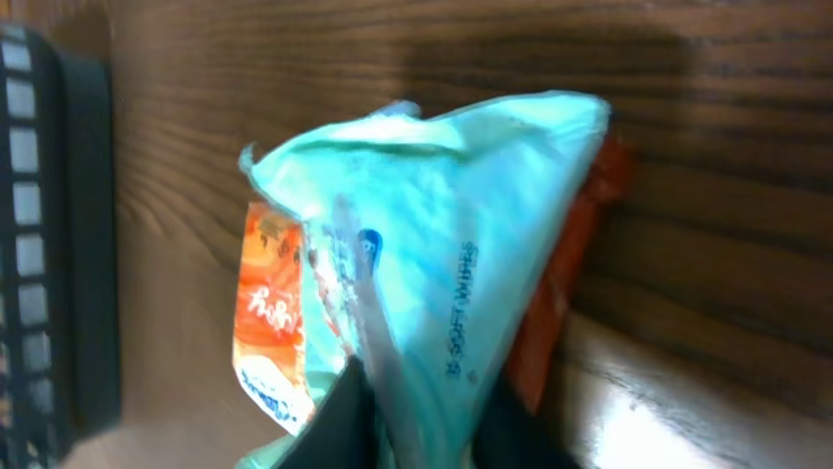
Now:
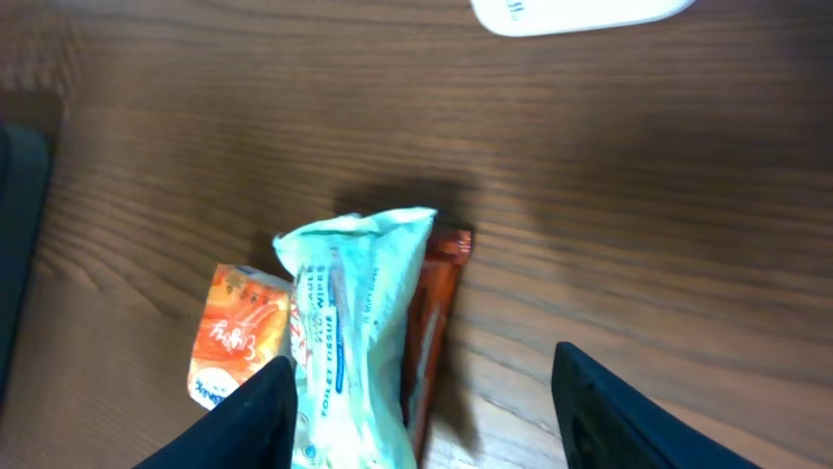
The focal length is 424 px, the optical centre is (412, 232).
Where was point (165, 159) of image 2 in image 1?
[199, 63]
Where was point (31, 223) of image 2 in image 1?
[106, 163]
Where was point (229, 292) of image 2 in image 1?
[264, 245]
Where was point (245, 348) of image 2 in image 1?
[294, 331]
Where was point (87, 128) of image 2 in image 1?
[129, 42]
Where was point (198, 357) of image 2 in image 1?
[239, 339]
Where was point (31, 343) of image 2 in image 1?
[128, 289]
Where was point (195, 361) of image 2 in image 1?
[238, 343]
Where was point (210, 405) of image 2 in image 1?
[260, 404]
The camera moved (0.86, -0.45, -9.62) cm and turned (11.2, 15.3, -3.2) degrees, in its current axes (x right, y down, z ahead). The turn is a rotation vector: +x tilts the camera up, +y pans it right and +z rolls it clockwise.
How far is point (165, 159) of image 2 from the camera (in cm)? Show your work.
Same point in image 1: (199, 63)
Lens distortion: small
With the camera's turn undone = (199, 63) rotated by (-11.2, -15.3, 3.2) degrees = (62, 115)
Shift in x = 62 - 165 = -103 px
Pixels from centre = 62 - 412 = -350 px
Depth = (focal length * move right - pixels from centre * move ahead) / shift = (424 * 0.86 - (-350) * (-9.62)) / (-103) = (364.64 - 3367) / (-103) = -3002.36 / (-103) = 29.1 cm
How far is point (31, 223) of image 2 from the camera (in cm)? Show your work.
Same point in image 1: (106, 163)
Lens distortion: small
With the camera's turn undone = (106, 163) rotated by (-11.2, -15.3, 3.2) degrees = (-100, 214)
Shift in x = -100 - 31 = -131 px
Pixels from centre = -100 - 412 = -512 px
Depth = (focal length * move right - pixels from centre * move ahead) / shift = (424 * 0.86 - (-512) * (-9.62)) / (-131) = (364.64 - 4925.44) / (-131) = -4560.8 / (-131) = 34.8 cm
